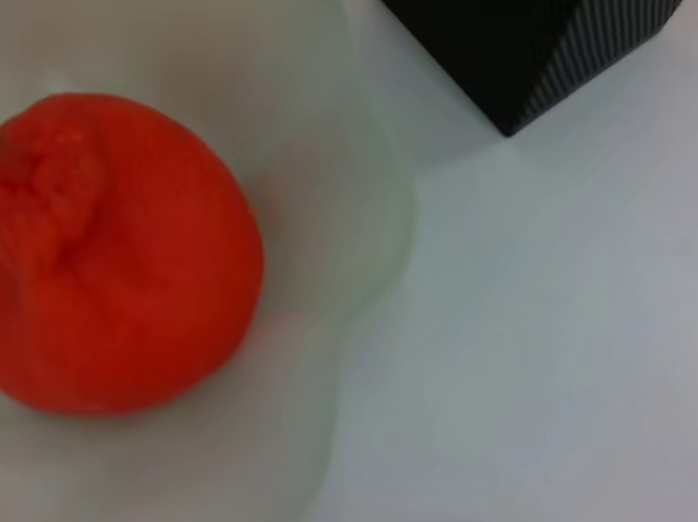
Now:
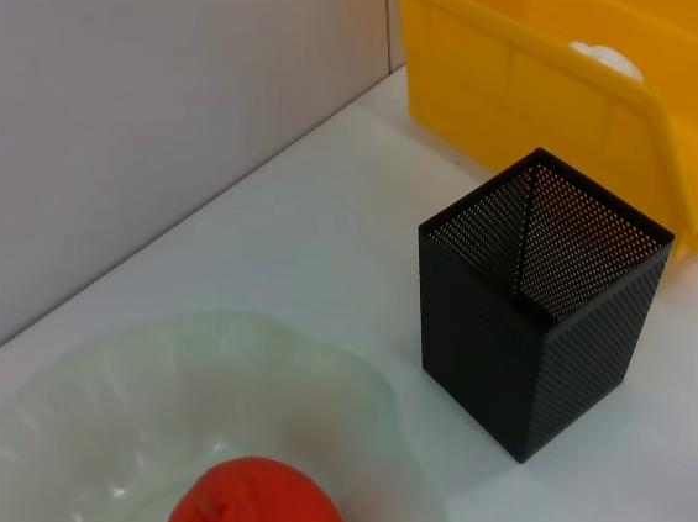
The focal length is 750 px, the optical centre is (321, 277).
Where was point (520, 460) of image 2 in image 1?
[507, 133]
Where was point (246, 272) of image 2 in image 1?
out of view
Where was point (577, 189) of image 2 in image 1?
out of view
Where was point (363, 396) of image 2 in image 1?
[289, 11]
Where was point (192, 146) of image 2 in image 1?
out of view
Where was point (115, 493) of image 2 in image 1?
out of view
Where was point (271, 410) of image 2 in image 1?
[139, 34]
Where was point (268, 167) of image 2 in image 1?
out of view
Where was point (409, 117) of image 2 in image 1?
out of view
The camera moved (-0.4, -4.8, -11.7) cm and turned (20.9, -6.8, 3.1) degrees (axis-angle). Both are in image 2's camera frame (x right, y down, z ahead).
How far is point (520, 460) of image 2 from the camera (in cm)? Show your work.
Same point in image 1: (507, 133)
Lens distortion: small
Without the rotation = (507, 133) rotated by (-20.9, 6.8, -3.1) degrees = (604, 397)
Shift in x = 604 - 520 = 84 px
Pixels from centre = 604 - 321 = 283 px
Depth = (focal length · move right - pixels from centre · move ahead) / shift = (750 · (-0.4) - 283 · (-11.7)) / 84 = (-300 - (-3311.1)) / 84 = 3011.1 / 84 = 35.8 cm
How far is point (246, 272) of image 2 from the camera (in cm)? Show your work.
Same point in image 1: out of view, so can't triangulate
Depth ≈ 44.9 cm
